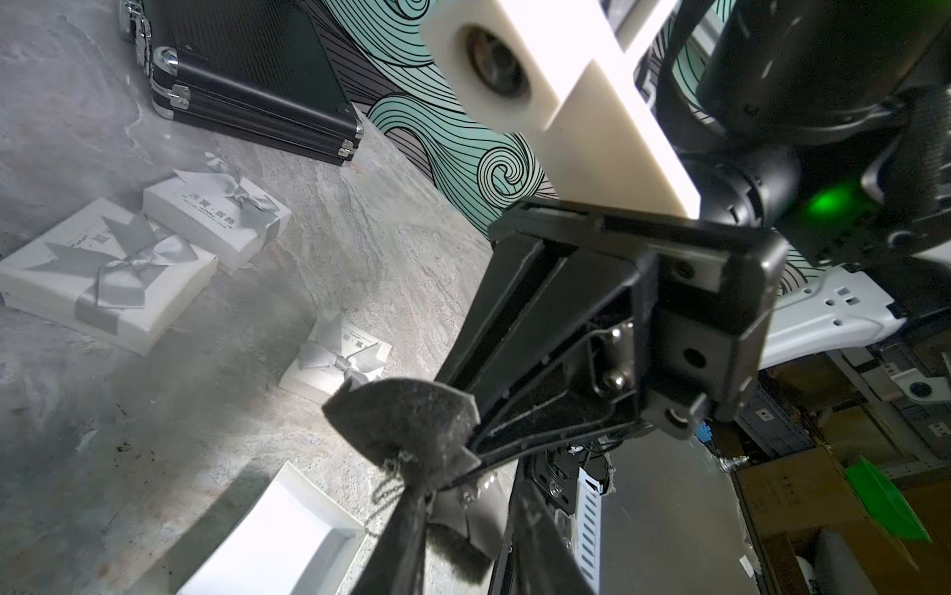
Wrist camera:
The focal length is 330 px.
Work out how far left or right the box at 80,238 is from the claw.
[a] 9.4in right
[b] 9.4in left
[b] 9.4in left

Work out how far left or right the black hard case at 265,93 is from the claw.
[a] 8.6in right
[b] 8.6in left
[b] 8.6in left

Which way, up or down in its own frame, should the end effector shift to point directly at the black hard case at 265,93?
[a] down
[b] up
[b] up

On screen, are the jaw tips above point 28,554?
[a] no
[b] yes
[b] yes

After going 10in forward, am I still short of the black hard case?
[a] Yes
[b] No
[a] Yes

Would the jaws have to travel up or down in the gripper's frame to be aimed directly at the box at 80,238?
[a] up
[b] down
[a] up

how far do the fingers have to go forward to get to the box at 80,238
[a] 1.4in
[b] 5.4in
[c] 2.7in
[b] 5.4in

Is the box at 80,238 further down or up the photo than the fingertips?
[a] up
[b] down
[a] up

